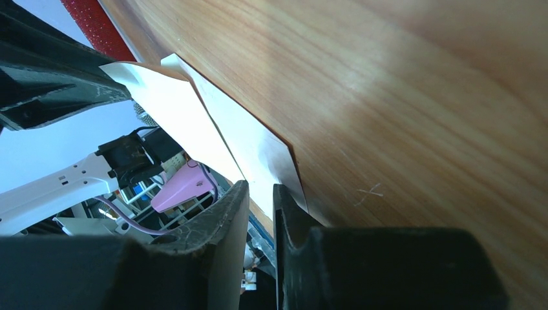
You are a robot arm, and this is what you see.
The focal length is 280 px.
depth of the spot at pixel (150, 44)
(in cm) Along the camera's viewing axis, the spot at pixel (150, 44) is 22.8 cm out.
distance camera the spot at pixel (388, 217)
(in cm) The depth of the spot at pixel (388, 217) is 7.4 cm.
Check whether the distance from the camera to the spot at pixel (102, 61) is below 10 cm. No.
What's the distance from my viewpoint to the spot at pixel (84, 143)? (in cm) The camera sees the spot at pixel (84, 143) at a depth of 76.7 cm.
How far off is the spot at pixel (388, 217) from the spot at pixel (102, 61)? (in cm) In the real scene, the spot at pixel (102, 61) and the spot at pixel (388, 217) are separated by 22.8 cm, point to point.
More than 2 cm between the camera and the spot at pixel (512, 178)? Yes.
